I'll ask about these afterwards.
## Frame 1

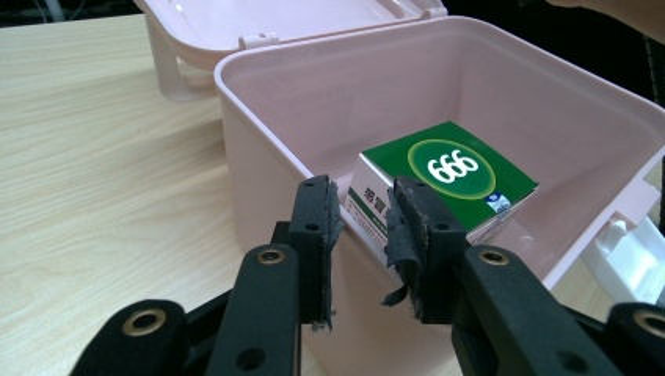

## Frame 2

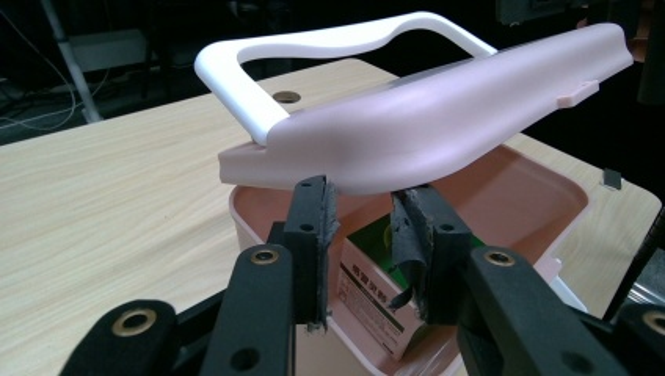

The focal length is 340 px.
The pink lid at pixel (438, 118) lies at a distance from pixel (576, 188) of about 0.213 m.
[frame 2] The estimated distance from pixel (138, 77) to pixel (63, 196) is 1.830 m.
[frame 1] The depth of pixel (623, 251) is 0.141 m.
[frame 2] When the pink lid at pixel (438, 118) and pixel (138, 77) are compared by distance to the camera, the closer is the pink lid at pixel (438, 118).
